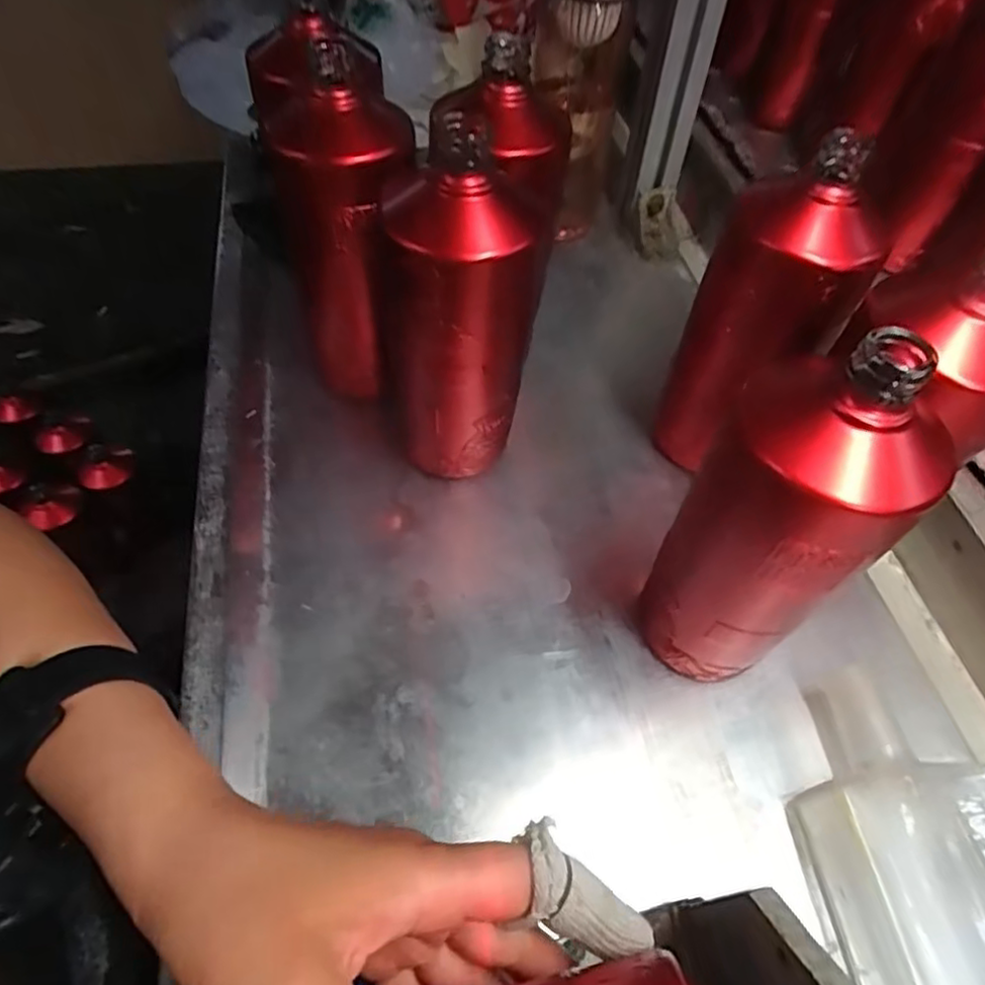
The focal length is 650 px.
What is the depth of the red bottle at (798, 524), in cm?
31.0
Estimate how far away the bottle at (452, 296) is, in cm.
38.2
